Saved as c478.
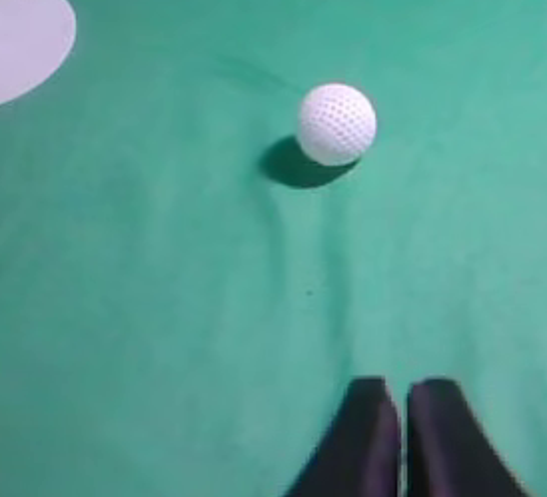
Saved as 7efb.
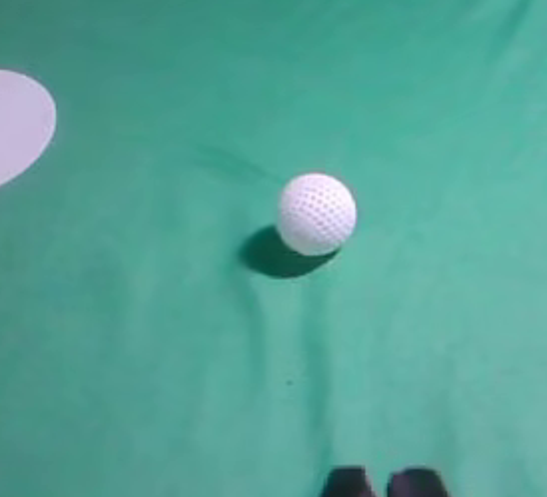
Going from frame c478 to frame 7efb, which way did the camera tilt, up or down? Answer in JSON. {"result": "up"}
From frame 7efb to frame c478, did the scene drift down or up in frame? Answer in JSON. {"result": "up"}
